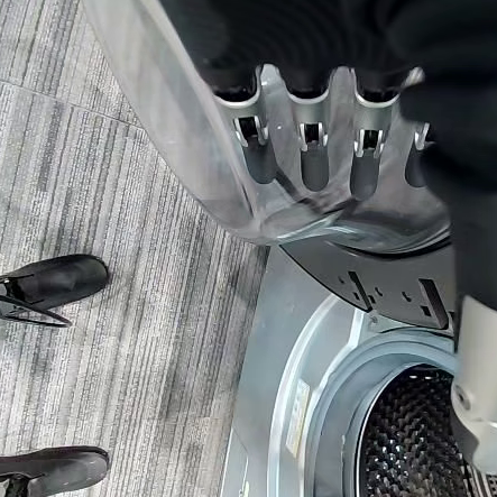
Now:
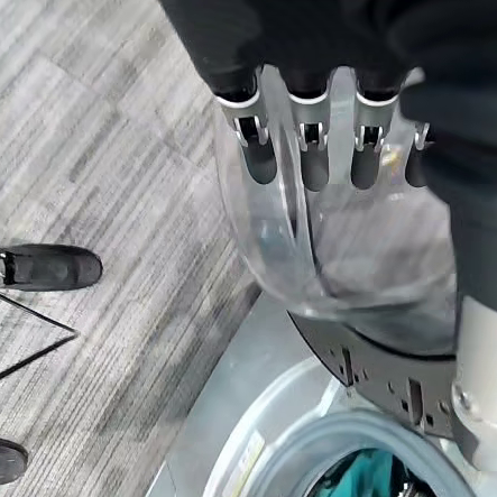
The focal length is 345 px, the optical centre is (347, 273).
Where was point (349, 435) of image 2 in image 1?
[386, 359]
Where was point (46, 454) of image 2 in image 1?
[124, 449]
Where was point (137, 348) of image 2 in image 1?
[170, 334]
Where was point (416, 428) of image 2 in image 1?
[445, 331]
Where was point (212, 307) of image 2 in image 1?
[228, 277]
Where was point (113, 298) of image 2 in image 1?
[130, 294]
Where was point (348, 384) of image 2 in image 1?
[368, 308]
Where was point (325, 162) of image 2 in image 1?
on the gripper
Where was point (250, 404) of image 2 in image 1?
[287, 357]
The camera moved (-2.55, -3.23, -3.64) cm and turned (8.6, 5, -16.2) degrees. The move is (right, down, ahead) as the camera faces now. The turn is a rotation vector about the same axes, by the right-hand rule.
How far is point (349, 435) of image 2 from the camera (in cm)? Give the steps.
Match in image 1: (386, 359)
Lens distortion: small
With the camera's turn undone = (386, 359) rotated by (-8.6, -5, 16.2) degrees = (323, 419)
Shift in x = 323 - 349 = -26 px
Pixels from centre = 323 - 347 = -24 px
Depth = (focal length × move right - pixels from centre × move ahead) / shift = (345 × (-2.55) - (-24) × (-3.64)) / (-26) = (-879.75 - 87.36) / (-26) = -967.11 / (-26) = 37.2 cm
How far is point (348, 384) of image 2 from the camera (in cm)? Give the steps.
Match in image 1: (368, 308)
Lens distortion: small
With the camera's turn undone = (368, 308) rotated by (-8.6, -5, 16.2) degrees = (320, 361)
Shift in x = 320 - 348 = -28 px
Pixels from centre = 320 - 347 = -27 px
Depth = (focal length × move right - pixels from centre × move ahead) / shift = (345 × (-2.55) - (-27) × (-3.64)) / (-28) = (-879.75 - 98.28) / (-28) = -978.03 / (-28) = 34.9 cm
